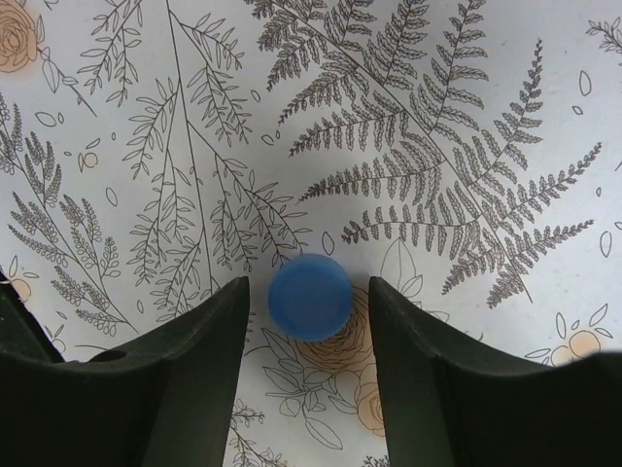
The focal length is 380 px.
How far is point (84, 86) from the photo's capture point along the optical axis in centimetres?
14.7

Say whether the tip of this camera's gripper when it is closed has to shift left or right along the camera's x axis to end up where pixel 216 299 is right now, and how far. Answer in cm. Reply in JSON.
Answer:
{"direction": "left", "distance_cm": 2.8}

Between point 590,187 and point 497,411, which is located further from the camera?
point 590,187

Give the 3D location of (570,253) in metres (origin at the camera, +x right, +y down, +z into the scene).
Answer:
(0.099, 0.006, 0.145)

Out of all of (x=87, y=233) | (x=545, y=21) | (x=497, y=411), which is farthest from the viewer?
(x=87, y=233)

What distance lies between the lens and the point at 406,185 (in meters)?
0.145

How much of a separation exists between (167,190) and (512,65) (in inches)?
5.41

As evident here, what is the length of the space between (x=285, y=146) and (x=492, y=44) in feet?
0.271

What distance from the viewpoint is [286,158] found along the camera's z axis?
0.147m

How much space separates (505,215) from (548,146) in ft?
0.095

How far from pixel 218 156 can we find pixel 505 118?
0.356 feet

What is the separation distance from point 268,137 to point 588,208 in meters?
0.123

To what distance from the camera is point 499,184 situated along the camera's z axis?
0.468ft

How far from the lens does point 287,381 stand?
16.2cm

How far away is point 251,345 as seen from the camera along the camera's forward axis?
0.160 m

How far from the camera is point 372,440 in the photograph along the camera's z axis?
16.4cm

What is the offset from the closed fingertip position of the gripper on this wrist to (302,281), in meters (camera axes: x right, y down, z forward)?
(-0.002, -0.003, -0.010)

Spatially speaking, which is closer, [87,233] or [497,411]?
[497,411]

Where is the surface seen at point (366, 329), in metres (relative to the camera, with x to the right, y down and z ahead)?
(0.023, 0.037, 0.156)

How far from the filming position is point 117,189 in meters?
0.153

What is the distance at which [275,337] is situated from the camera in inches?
6.26

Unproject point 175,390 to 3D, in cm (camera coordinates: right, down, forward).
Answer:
(-2.4, 2.7, 6.8)

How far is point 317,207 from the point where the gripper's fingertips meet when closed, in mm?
31

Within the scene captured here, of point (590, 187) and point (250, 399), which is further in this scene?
point (250, 399)

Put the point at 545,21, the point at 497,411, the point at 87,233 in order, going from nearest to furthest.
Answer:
the point at 497,411 < the point at 545,21 < the point at 87,233

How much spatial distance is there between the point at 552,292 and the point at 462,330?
38 millimetres

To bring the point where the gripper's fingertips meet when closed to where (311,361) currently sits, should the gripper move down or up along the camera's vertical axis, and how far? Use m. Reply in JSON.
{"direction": "down", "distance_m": 0.033}
